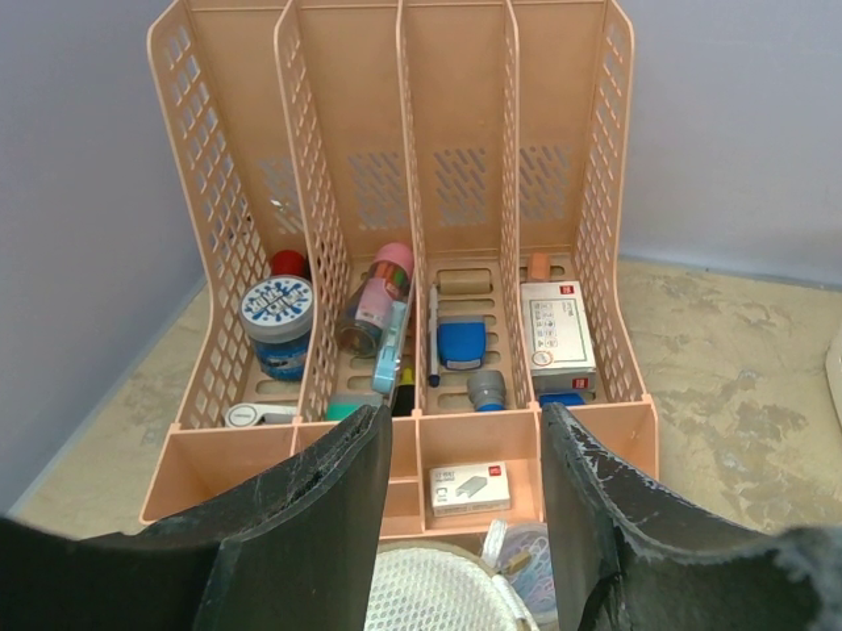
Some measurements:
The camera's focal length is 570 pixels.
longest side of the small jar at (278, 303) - 3.5in.
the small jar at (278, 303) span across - 2.1in.
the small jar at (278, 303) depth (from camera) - 18.6in.
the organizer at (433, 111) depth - 19.1in.
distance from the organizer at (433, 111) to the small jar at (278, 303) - 8.3in.
